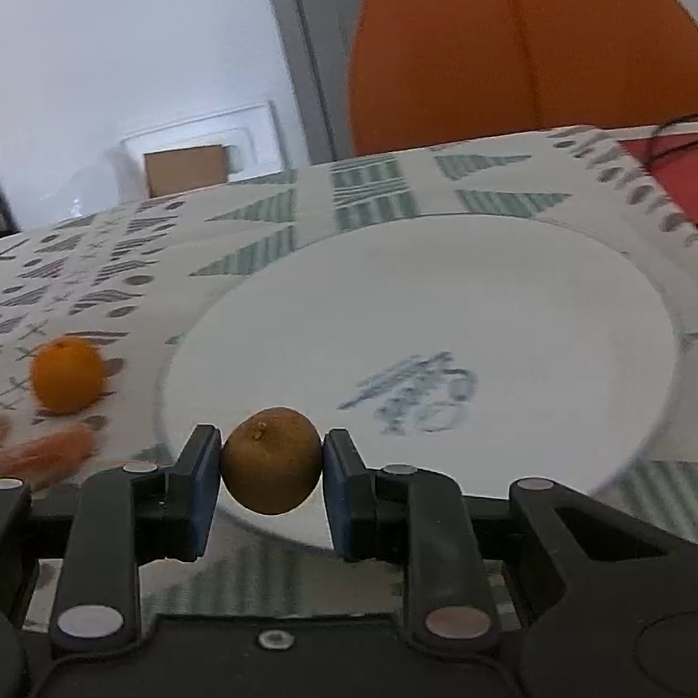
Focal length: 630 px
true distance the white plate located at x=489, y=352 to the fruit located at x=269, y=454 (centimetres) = 17.6
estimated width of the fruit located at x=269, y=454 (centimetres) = 2.2
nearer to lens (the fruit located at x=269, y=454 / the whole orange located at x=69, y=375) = fruit
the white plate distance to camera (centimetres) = 27.0
